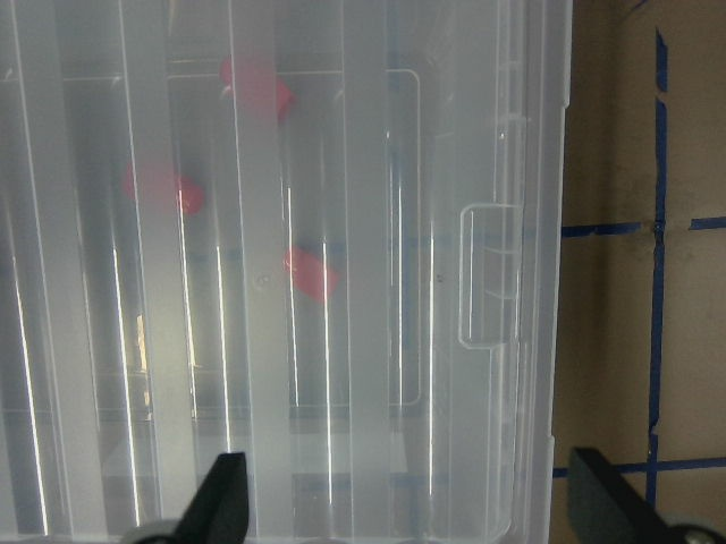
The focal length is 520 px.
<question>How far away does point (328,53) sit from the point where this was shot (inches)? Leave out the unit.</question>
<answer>12.4</answer>
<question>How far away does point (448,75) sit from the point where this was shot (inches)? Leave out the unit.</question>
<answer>12.6</answer>
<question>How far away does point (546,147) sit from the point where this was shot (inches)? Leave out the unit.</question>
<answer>11.7</answer>
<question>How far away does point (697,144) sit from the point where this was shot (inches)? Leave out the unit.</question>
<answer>18.5</answer>
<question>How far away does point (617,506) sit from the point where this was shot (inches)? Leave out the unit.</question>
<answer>4.6</answer>
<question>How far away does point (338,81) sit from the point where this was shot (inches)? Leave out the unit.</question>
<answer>12.5</answer>
